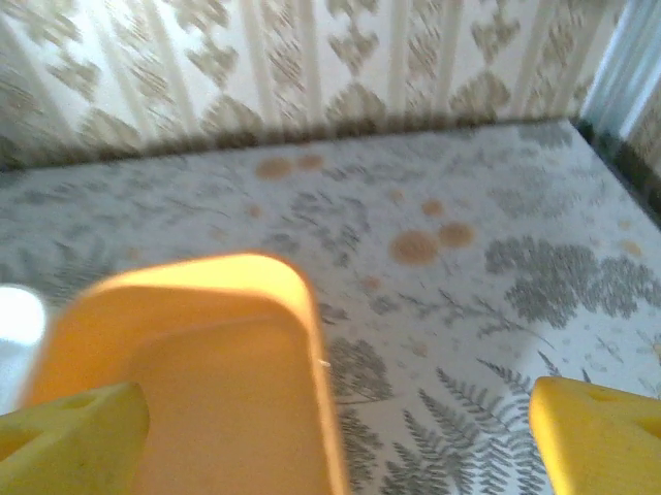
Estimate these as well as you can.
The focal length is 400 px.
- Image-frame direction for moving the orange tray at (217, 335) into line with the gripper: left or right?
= right
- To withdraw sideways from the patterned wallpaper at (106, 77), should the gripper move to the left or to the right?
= right
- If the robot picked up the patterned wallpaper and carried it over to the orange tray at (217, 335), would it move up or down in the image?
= down
